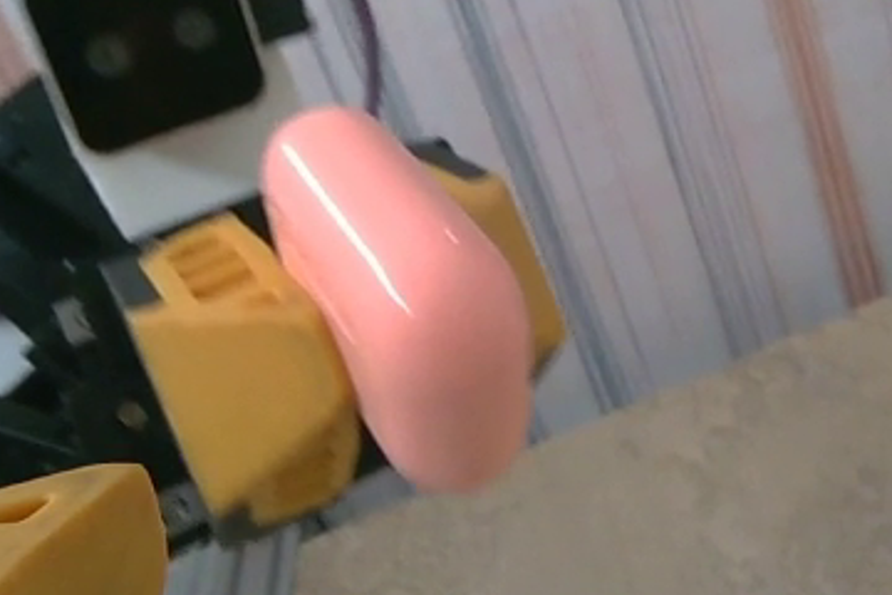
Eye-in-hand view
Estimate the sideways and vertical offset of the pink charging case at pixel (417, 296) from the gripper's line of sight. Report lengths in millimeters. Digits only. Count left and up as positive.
(20, 3)

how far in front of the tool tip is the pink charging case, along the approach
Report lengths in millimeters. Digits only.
32

